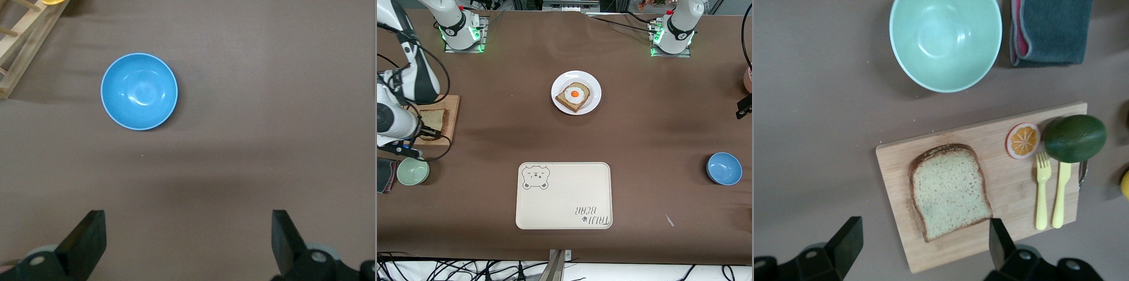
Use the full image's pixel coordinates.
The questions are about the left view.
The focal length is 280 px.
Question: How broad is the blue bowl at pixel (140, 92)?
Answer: around 5.4 inches

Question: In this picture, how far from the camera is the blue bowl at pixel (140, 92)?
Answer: around 20.9 inches

